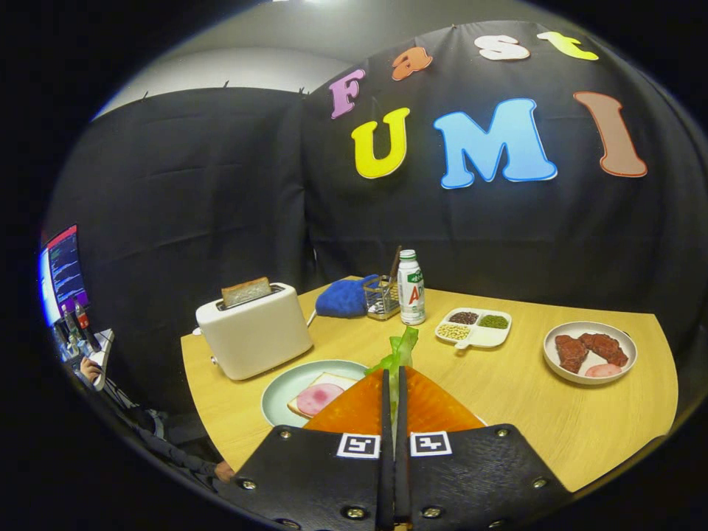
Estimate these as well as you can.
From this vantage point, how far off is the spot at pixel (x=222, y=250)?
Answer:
106.3 centimeters
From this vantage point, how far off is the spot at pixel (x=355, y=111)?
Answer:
86.8 centimeters
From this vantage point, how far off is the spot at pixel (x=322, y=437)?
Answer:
6.3 centimeters
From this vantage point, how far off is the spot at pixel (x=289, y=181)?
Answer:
124.1 centimeters
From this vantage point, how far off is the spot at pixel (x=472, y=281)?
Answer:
67.0 centimeters
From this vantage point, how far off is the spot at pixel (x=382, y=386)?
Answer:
11.1 centimeters
